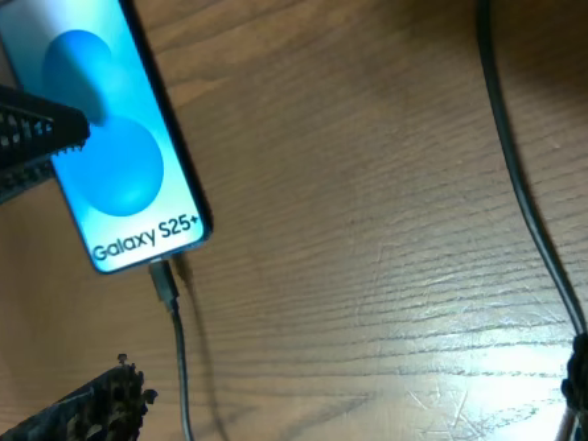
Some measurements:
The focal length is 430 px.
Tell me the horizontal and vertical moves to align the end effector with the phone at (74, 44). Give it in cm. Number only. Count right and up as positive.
[-14.5, 7.0]
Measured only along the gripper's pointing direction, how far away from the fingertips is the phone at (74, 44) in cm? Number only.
18.2
